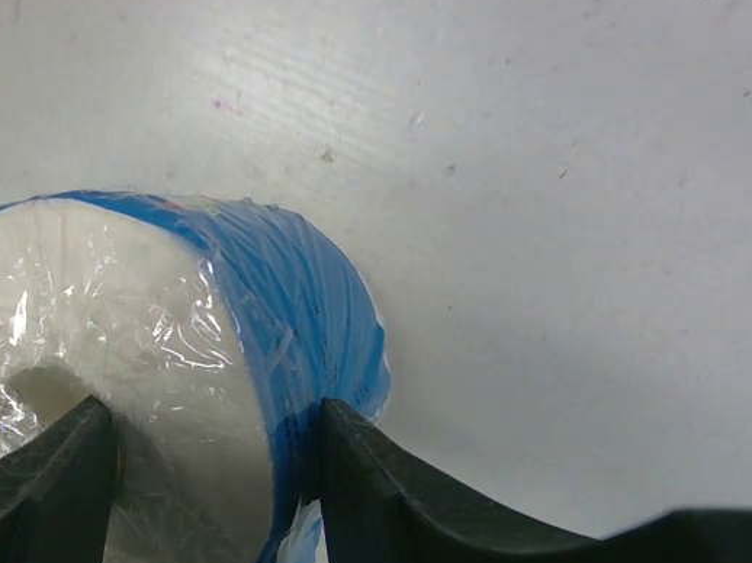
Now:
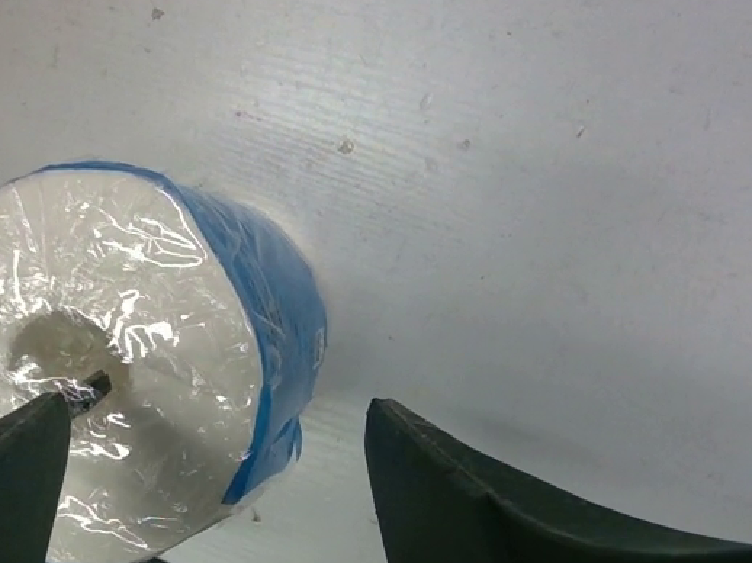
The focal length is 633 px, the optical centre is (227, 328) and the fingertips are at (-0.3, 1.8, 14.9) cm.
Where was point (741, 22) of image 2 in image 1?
[727, 86]
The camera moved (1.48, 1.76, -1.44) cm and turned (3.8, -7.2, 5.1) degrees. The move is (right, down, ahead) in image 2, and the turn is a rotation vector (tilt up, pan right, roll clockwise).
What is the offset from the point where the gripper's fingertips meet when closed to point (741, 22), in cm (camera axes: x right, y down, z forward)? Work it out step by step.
Same point in image 1: (727, 86)
Lens distortion: small
With the camera's turn undone = (727, 86) rotated by (-3.8, 7.2, -5.1) degrees = (829, 58)
Shift in x = 829 - 741 = 88 px
Pixels from centre = 829 - 227 = 602 px
Depth = (focal length * move right - pixels from centre * move ahead) / shift = (633 * 1.48 - 602 * (-1.44)) / 88 = (936.84 - (-866.88)) / 88 = 1803.72 / 88 = 20.5 cm
Right of the camera: about 16.9 cm
Down from the camera: about -10.1 cm
From the fingertips = (right, down, depth) - fingertips = (16.9, -10.1, 20.5) - (-0.3, 1.8, 14.9) = (17.2, -11.9, 5.6) cm
If I closed now, would that point be between the fingertips? no
